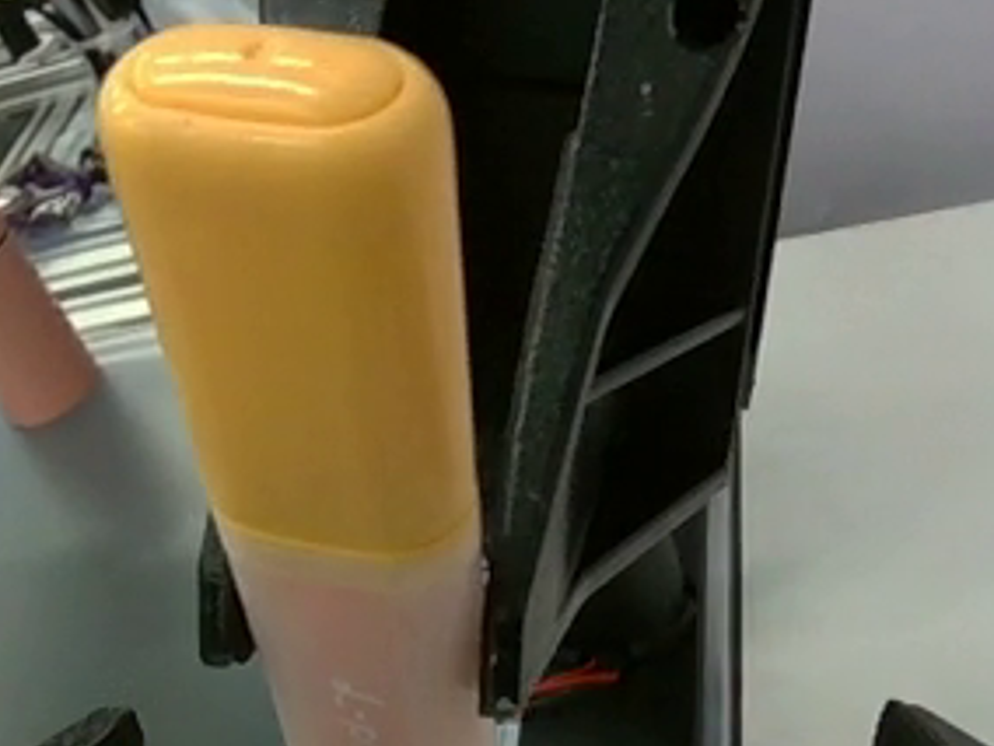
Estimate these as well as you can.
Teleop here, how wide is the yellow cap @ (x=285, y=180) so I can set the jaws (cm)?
That'd be about 2.2 centimeters.

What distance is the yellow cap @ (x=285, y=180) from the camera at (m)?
0.086 meters from the camera.

